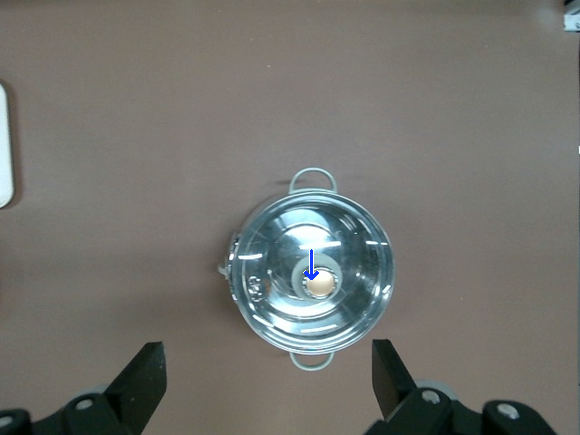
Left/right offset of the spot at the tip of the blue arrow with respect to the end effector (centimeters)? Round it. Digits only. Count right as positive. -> 4
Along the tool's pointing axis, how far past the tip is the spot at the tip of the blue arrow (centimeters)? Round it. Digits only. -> 30
